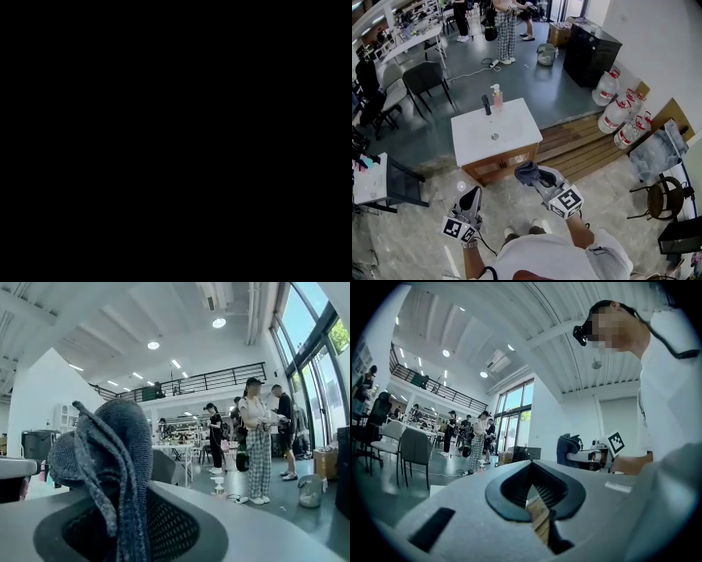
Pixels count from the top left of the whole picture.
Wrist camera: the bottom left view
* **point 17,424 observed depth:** 1.90 metres.
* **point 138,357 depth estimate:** 7.60 metres.
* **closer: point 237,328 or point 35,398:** Point 35,398.
